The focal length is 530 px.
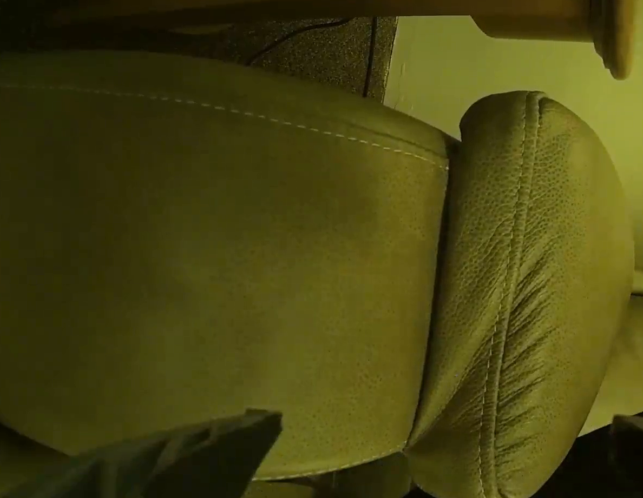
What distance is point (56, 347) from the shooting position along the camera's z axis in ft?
0.582

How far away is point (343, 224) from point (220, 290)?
0.044 m

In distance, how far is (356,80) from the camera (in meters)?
1.241

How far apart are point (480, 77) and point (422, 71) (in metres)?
0.155

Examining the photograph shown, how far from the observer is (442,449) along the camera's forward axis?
208 mm

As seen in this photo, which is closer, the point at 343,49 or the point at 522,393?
the point at 522,393

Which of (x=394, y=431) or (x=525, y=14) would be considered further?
(x=525, y=14)

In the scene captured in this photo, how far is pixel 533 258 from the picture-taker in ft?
0.628

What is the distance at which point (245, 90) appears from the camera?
17.1 cm

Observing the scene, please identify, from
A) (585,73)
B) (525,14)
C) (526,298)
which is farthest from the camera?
(585,73)

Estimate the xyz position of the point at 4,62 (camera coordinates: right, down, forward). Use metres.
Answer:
(-0.122, -0.070, 0.205)

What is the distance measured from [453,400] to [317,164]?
10.9 cm

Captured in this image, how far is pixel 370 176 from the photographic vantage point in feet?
0.596

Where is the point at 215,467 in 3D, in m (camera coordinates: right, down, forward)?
(-0.019, 0.038, 0.093)

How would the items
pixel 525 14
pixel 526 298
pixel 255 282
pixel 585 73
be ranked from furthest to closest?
pixel 585 73 → pixel 525 14 → pixel 526 298 → pixel 255 282

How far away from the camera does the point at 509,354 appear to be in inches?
7.70

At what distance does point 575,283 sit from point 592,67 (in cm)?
115.3

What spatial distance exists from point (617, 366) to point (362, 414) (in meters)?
0.493

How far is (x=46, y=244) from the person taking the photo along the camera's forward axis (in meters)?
0.178

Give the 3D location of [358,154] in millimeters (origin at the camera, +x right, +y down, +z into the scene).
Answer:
(11, -32, 179)

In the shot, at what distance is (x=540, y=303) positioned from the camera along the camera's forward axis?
193mm

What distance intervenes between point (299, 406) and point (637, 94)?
1.211 metres
